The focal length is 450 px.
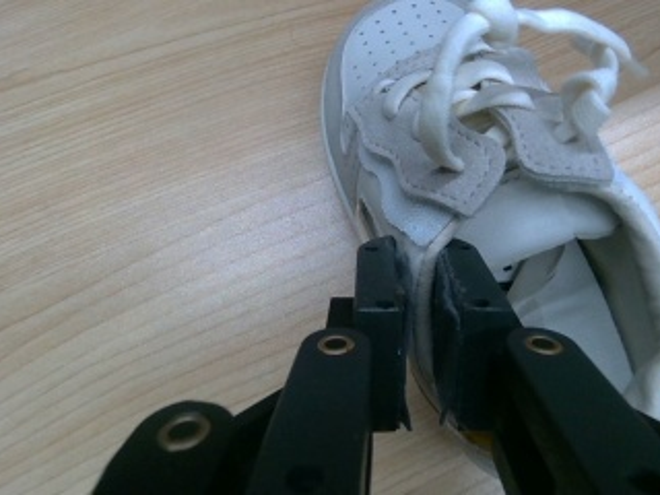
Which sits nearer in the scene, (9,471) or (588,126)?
(588,126)

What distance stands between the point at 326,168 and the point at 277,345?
2.70 inches

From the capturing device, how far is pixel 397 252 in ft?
0.344

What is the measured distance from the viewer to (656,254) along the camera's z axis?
9.4cm

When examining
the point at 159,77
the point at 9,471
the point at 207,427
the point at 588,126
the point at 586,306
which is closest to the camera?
the point at 207,427

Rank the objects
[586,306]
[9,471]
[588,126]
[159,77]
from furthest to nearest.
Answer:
[159,77] → [9,471] → [586,306] → [588,126]

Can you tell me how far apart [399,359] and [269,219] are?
103 millimetres

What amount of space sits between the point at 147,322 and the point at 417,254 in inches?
4.38

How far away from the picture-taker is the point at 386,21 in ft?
0.524

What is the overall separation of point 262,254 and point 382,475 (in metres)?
0.085

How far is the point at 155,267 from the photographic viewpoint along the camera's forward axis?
0.172m

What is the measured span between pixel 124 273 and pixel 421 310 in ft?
0.403

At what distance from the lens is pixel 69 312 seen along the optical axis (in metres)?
0.172

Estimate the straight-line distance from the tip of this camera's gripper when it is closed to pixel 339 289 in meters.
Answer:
0.051

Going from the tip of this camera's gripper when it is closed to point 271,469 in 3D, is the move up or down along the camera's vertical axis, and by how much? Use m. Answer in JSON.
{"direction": "down", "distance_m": 0.017}

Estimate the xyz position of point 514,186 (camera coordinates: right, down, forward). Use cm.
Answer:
(4.4, -1.4, 10.3)

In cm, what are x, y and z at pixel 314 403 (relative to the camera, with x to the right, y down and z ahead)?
(-0.2, 2.1, 6.0)

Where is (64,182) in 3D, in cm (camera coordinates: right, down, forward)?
(-10.5, -2.6, 18.7)

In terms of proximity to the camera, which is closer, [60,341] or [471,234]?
[471,234]

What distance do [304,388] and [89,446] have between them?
0.429ft

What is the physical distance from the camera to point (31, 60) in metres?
0.206

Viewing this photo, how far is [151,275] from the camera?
171mm

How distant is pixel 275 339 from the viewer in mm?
158

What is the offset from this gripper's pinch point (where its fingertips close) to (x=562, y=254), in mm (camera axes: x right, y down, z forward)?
(54, -5, 24)

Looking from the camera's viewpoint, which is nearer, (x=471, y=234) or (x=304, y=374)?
(x=304, y=374)

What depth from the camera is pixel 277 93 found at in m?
0.185

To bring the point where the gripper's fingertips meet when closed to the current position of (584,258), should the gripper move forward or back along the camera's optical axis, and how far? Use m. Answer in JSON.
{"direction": "forward", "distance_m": 0.023}
